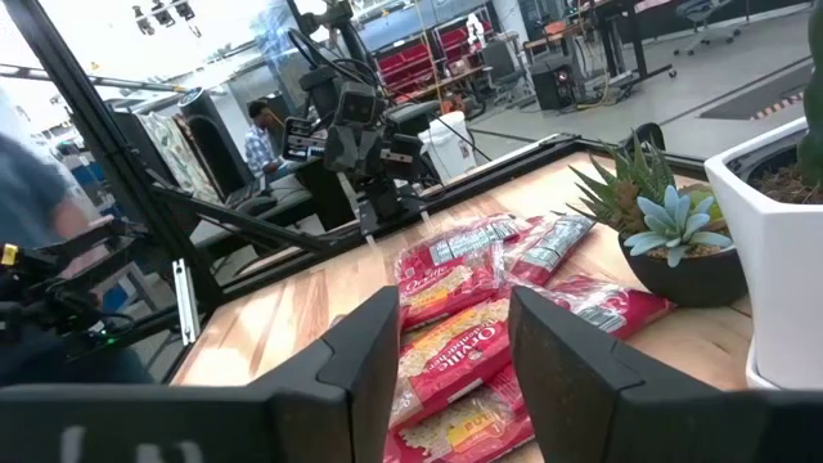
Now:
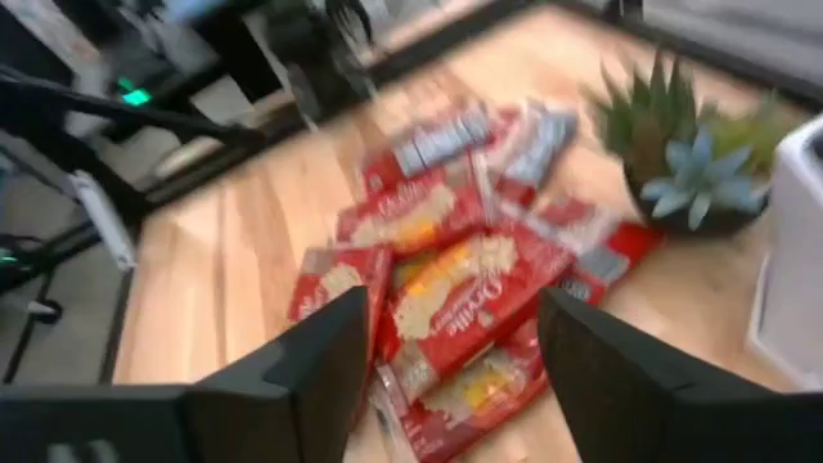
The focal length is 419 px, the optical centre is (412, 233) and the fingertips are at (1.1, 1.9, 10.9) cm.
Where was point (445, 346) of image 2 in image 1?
[433, 380]
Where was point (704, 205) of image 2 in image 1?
[679, 248]
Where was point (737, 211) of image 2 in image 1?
[716, 256]
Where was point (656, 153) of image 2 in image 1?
[634, 210]
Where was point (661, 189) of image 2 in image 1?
[637, 238]
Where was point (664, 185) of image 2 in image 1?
[641, 236]
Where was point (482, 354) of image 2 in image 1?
[469, 390]
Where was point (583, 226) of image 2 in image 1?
[586, 292]
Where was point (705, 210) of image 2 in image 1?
[681, 252]
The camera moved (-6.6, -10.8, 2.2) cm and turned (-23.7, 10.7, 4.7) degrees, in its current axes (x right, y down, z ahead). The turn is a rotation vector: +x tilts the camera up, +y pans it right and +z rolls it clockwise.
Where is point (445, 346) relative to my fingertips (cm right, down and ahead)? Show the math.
Same point in image 1: (433, 380)
Lens distortion: small
Corrected for the turn = (433, 380) rotated by (23.7, -10.7, -4.7) degrees = (359, 202)
Disparity in y = 202 - 346 = -144 px
Pixels from centre = 202 - 233 = -31 px
Depth = (focal length × move down - pixels from centre × move ahead) / disparity = (419 × (-10.8) - (-31) × 2.2) / (-144) = (-4525.2 - (-68.2)) / (-144) = -4457 / (-144) = 31.0 cm
Right of the camera = (x - centre x) × depth / focal length = (445 - 412) × 31.0 / 419 = 2.4 cm
Down from the camera = (y - centre y) × depth / focal length = (346 - 233) × 31.0 / 419 = 8.4 cm
From the fingertips = (right, down, depth) - fingertips = (2.4, 8.4, 31.0) - (1.1, 1.9, 10.9) = (1.3, 6.5, 20.1) cm
Between the fingers? no
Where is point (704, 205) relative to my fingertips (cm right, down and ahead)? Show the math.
Same point in image 1: (679, 248)
Lens distortion: small
Corrected for the turn = (679, 248) rotated by (23.7, -10.7, -4.7) degrees = (589, 54)
Disparity in y = 54 - 205 = -151 px
Pixels from centre = 54 - 233 = -179 px
Depth = (focal length × move down - pixels from centre × move ahead) / disparity = (419 × (-10.8) - (-179) × 2.2) / (-151) = (-4525.2 - (-393.8)) / (-151) = -4131.4 / (-151) = 27.4 cm
Right of the camera ≈ 19.3 cm
Down from the camera ≈ -1.9 cm
From the fingertips = (right, down, depth) - fingertips = (19.3, -1.9, 27.4) - (1.1, 1.9, 10.9) = (18.2, -3.8, 16.5) cm
Between the fingers? no
